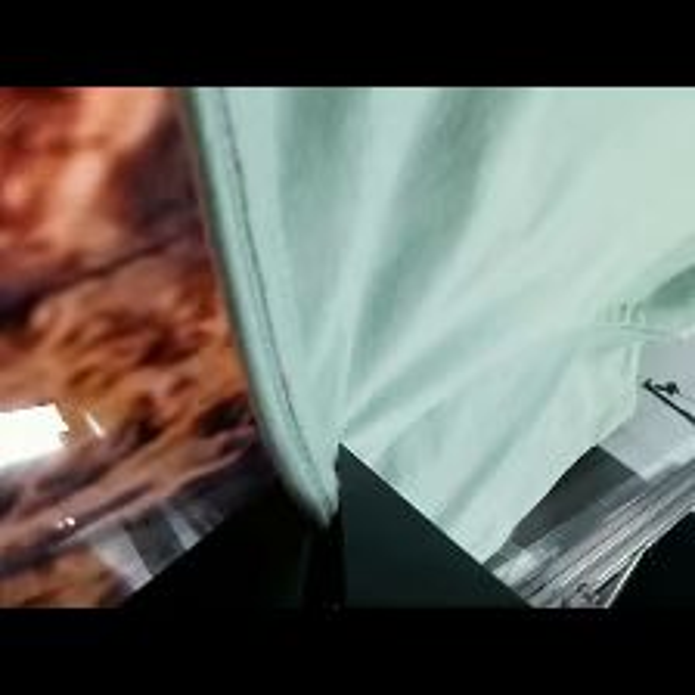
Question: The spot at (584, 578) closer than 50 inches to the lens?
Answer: Yes.

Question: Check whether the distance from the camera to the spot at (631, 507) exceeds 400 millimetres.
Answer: Yes.

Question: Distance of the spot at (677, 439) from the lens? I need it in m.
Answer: 0.562

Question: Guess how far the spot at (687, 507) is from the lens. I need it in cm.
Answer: 65.6

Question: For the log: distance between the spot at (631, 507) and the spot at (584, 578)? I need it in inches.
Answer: 4.0

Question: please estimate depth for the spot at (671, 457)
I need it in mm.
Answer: 569

